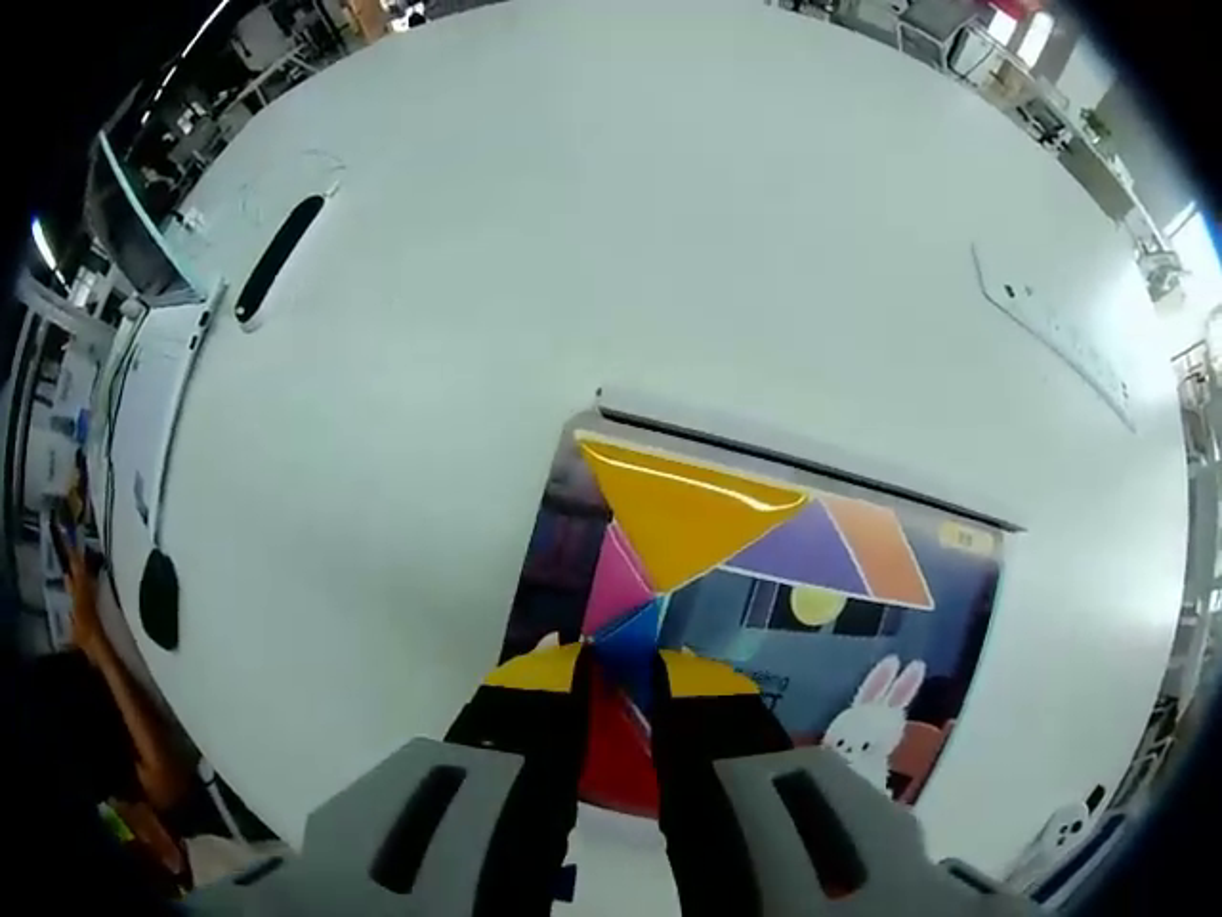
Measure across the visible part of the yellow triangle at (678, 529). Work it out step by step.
Actual size ≈ 4.5 cm
Edges: (664, 590), (695, 464)
Size in the image = √((695 − 664)² + (590 − 464)²) = 130 px
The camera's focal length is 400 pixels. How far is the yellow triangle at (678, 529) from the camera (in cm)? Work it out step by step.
Distance = focal length × actual size / size in the image = 400 × 4.5 / 130 = 13.8 cm
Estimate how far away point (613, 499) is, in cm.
13.9
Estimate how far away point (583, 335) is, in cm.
17.1
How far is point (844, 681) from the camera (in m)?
0.12
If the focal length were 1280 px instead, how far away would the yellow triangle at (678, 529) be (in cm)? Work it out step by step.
Distance = focal length × actual size / size in the image = 1280 × 4.5 / 130 = 44.3 cm
